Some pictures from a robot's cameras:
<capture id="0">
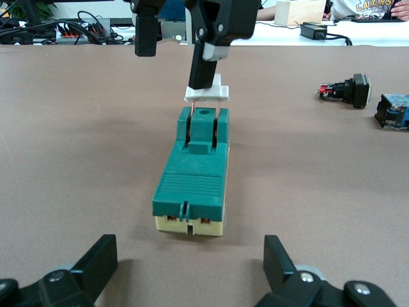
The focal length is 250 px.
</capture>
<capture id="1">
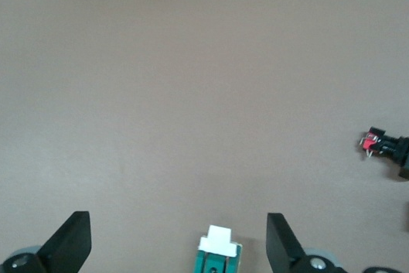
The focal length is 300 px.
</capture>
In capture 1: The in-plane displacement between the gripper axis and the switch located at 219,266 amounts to 3.2 cm to the right and 10.0 cm down.
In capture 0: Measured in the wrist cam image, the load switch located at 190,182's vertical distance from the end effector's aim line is 4.5 cm up.
